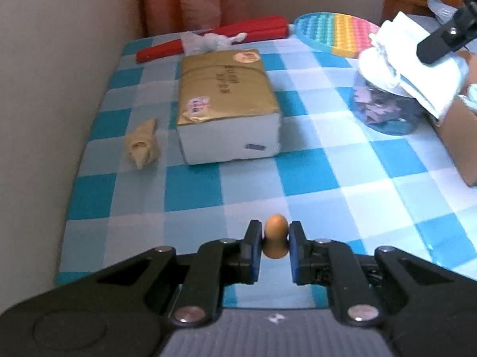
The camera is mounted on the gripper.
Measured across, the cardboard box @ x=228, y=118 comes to 0.091 meters.
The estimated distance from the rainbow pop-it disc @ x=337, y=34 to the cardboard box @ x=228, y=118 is 0.367 meters.
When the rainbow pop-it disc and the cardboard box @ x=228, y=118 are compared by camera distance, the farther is the rainbow pop-it disc.
